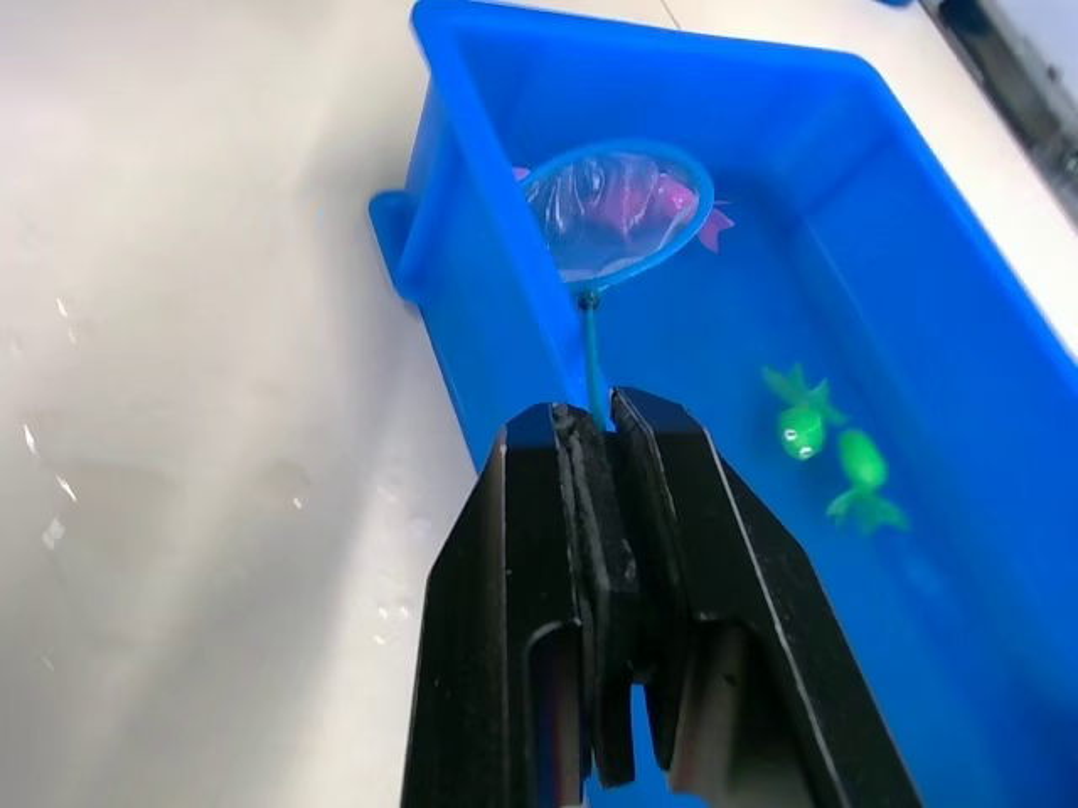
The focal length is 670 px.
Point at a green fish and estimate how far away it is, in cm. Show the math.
Location: (863, 462)
Opposite edges: (839, 440), (872, 530)
Size in pixels = √((872 - 839)² + (530 - 440)²) = 96 px
Actual size ≈ 3.7 cm
Distance = focal length · actual size / size in pixels = 670 · 3.7 / 96 = 25.8 cm
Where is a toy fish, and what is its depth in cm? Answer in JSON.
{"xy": [802, 425], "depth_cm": 25.5}
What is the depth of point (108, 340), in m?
0.20
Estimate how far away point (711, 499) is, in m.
0.07
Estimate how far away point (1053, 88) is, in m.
0.60
